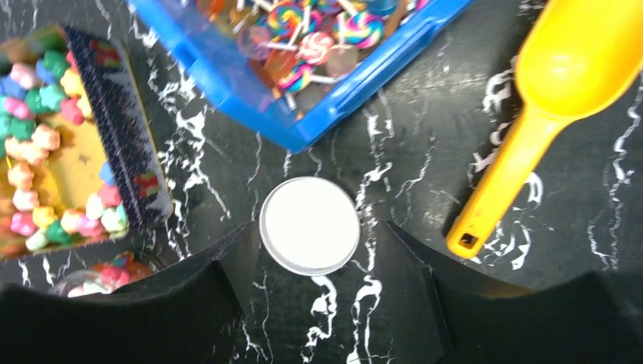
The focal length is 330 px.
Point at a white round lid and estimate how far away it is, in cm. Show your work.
Position in the image: (308, 221)
Endpoints: (294, 178), (324, 273)
Size in pixels = √((324 − 294)² + (273 − 178)²) = 100 px
Physical size ≈ 8.6 cm
Depth = focal length × physical size / size in pixels = 330 × 8.6 / 100 = 28.4 cm
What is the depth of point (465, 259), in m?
0.263
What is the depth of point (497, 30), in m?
0.229
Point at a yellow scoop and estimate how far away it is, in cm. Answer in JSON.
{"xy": [579, 66], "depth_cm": 19.1}
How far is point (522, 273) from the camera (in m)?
0.256
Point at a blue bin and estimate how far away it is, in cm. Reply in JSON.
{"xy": [204, 49], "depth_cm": 16.8}
